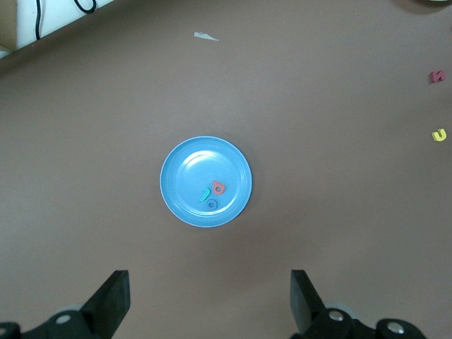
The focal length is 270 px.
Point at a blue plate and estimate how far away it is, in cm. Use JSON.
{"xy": [206, 183], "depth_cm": 60.6}
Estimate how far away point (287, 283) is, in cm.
62.9
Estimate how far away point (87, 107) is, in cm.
59.9
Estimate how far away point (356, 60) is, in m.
0.587
